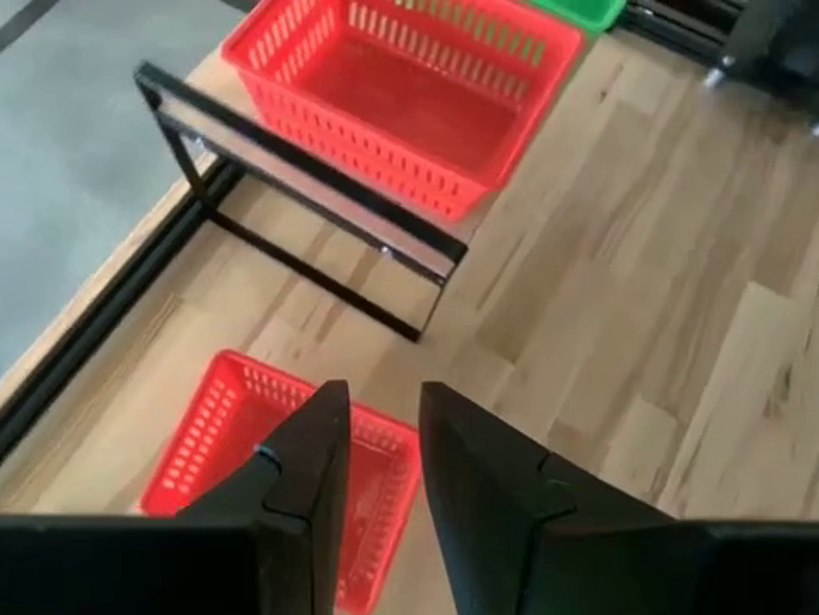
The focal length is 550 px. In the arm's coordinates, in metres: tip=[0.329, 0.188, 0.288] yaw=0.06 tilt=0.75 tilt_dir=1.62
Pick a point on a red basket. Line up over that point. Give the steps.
Red basket: at (249, 395)
Going straight down, the gripper lands at: (355, 507)
Gap right in the picture ≈ -0.076 m
Gap up in the picture ≈ 0.078 m
Picture right, in the arm's axes = (cos(yaw), sin(yaw)) = (cos(0.06), sin(0.06)) = (0.998, 0.060)
Picture up, in the arm's axes = (-sin(yaw), cos(yaw)) = (-0.060, 0.998)
Move = gap right * picture right + gap up * picture up = -0.076 * (0.998, 0.060) + 0.078 * (-0.060, 0.998) = (-0.081, 0.073) m
Target = tip + move = (0.329, 0.188) + (-0.081, 0.073) = (0.248, 0.261) m
Distance to move = sqrt((-0.081)^2 + 0.073^2) = 0.109 m
Lined up to begin with (within 0.02 m)? 0.109 >= 0.02, so no
